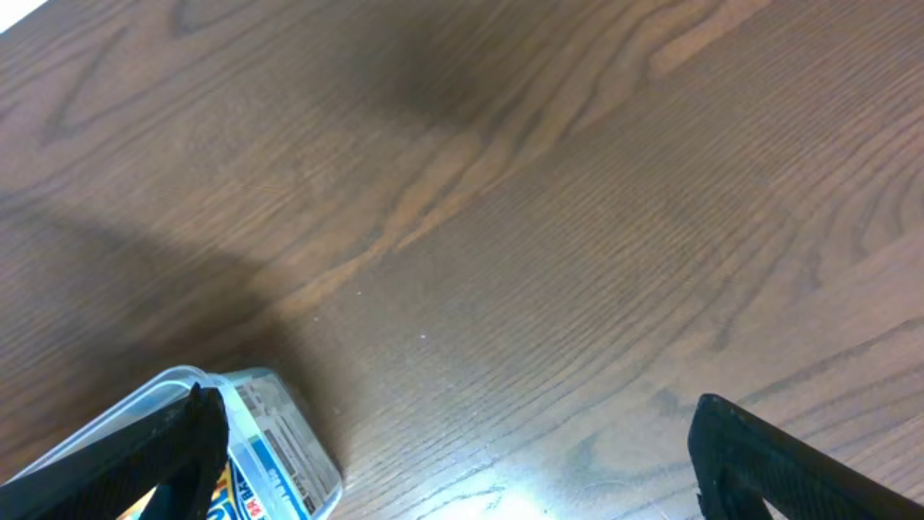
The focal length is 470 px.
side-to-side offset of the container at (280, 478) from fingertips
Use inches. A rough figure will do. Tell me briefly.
From here, 4 inches to the left.
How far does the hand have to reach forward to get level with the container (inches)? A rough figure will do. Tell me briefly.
Roughly 5 inches ahead of the tips.
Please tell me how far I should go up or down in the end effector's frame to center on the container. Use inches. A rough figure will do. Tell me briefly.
You need 6 inches down.
